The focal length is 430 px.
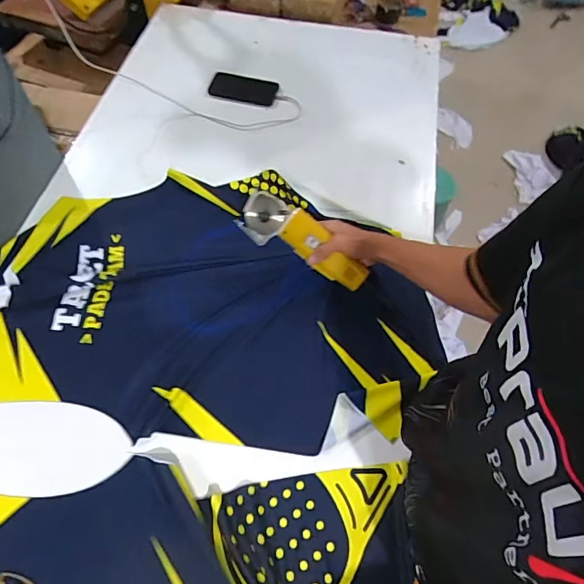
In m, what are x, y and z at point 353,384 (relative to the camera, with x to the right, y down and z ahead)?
(0.097, 0.148, 0.685)

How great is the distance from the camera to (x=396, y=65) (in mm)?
1069

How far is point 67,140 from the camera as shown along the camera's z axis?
107.0 cm

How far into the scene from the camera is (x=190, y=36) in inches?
44.26

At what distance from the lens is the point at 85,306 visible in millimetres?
736

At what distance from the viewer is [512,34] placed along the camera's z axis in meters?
2.227

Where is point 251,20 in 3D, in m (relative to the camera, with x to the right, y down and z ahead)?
(-0.110, -0.732, 1.128)

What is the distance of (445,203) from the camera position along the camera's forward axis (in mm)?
1743

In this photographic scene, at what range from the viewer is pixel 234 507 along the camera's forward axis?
0.601 metres

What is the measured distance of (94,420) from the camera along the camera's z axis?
25.10 inches

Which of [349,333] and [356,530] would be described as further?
[349,333]

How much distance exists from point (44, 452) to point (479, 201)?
5.867ft

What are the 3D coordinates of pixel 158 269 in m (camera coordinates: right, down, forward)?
(-0.245, -0.042, 0.776)

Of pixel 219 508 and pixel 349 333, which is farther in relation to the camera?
pixel 349 333

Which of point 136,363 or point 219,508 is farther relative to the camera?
point 136,363

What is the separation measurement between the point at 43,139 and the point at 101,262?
326mm

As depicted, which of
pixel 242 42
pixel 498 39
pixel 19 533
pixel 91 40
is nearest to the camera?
pixel 19 533

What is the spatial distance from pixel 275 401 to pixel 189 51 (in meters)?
0.975

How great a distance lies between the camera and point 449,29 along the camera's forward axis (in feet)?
7.182

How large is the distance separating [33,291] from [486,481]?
0.730m

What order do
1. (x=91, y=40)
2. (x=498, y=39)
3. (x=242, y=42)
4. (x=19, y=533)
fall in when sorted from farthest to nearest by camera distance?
(x=498, y=39), (x=91, y=40), (x=242, y=42), (x=19, y=533)

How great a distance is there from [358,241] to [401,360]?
0.683 ft

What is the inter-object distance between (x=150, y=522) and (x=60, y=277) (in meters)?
0.429
